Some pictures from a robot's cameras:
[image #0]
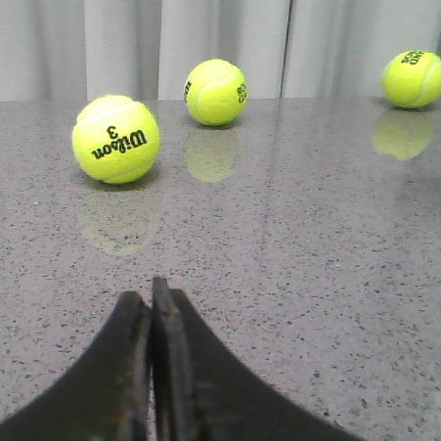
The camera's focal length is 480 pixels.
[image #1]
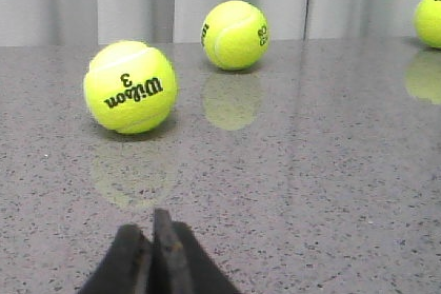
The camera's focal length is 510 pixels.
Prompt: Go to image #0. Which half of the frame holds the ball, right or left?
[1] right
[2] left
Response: 2

